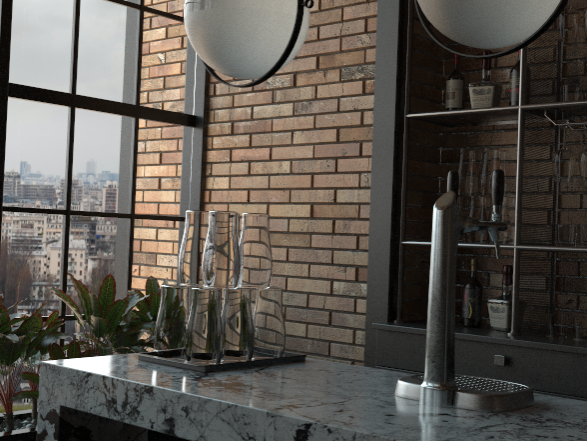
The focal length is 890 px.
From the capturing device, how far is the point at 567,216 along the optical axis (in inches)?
152

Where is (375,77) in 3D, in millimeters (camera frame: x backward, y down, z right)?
(-4051, -653, 377)

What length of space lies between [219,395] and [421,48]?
8.56 ft

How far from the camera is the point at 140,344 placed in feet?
12.8

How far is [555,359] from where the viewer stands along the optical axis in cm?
335

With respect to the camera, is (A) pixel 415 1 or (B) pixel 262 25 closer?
(A) pixel 415 1

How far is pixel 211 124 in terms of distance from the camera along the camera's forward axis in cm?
478

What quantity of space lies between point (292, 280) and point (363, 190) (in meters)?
0.60

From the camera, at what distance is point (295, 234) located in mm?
4351

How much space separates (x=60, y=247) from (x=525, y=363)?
219cm

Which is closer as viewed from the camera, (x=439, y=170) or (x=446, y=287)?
(x=446, y=287)

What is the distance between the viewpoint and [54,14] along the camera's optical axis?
4.16m

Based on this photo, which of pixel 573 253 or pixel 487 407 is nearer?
pixel 487 407

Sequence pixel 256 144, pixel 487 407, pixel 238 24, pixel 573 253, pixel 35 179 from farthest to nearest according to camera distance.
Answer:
pixel 256 144
pixel 35 179
pixel 573 253
pixel 238 24
pixel 487 407

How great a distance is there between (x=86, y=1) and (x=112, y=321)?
1590 millimetres

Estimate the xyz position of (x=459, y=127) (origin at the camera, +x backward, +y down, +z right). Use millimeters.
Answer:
(-4228, -443, 792)

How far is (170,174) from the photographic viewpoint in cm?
472

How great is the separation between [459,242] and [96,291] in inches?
70.9

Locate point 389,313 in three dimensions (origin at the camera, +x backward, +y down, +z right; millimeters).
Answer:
(-3967, 415, 430)

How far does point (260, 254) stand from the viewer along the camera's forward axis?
2459 mm

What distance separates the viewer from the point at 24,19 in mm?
4044

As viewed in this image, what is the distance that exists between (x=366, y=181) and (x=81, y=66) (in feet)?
4.90

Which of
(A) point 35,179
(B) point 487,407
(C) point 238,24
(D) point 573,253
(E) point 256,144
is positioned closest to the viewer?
(B) point 487,407
